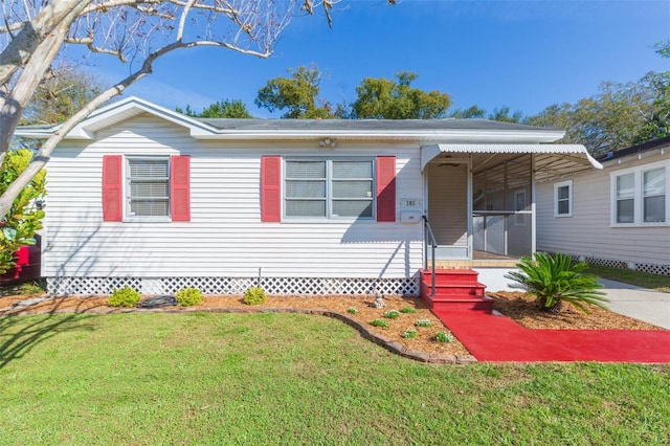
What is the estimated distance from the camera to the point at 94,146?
5.87m

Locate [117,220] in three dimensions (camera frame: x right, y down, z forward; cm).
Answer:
(-455, -5, 592)

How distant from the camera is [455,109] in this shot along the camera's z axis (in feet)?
81.1

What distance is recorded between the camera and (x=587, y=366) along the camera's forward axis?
3.03m

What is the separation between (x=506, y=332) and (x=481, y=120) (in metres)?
5.69

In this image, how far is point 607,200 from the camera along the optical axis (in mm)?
8758

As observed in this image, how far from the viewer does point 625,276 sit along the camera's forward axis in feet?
24.4

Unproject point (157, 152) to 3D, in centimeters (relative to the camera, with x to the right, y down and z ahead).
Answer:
(-374, -149, 595)

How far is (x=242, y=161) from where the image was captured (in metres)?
6.00

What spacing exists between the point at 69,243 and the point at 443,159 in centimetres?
817

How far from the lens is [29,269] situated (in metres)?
7.16

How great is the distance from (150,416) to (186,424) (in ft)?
1.21

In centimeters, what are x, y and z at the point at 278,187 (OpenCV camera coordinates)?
(-119, -74, 597)

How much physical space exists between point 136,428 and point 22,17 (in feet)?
17.5

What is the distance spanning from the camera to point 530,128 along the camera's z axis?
18.9ft

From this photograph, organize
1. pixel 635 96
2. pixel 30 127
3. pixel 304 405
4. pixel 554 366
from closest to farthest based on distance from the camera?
1. pixel 304 405
2. pixel 554 366
3. pixel 30 127
4. pixel 635 96

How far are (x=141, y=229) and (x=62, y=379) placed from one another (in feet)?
11.7

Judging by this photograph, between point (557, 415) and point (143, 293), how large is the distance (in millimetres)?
6949

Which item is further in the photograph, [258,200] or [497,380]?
[258,200]

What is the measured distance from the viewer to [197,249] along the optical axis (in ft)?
19.7

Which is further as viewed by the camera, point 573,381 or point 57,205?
point 57,205

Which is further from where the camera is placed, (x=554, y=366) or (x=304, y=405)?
(x=554, y=366)

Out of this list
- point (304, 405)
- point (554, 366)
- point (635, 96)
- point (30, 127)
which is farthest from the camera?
point (635, 96)
